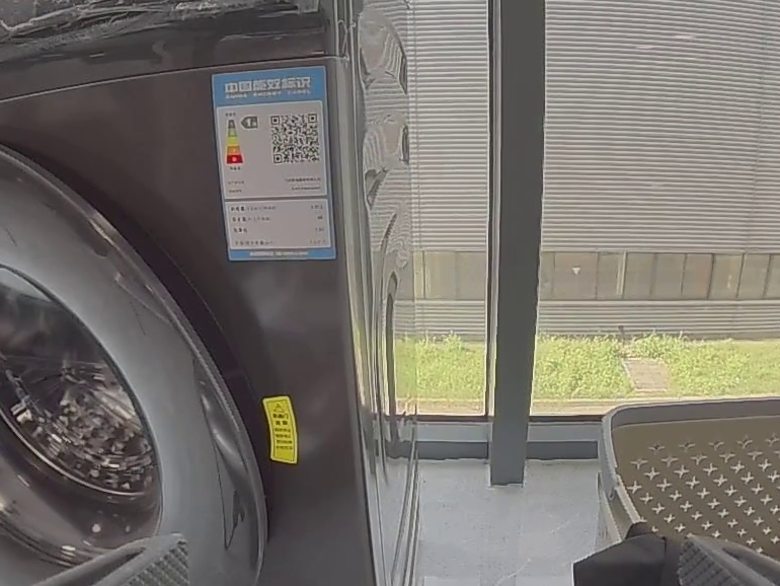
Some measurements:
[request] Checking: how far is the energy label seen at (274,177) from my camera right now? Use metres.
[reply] Around 0.294 m.
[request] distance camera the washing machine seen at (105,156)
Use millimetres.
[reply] I'd say 295 mm.
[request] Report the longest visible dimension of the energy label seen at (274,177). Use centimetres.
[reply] It comes to about 10.9 cm.
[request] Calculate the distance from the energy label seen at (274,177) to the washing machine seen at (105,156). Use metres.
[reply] It's about 0.114 m.
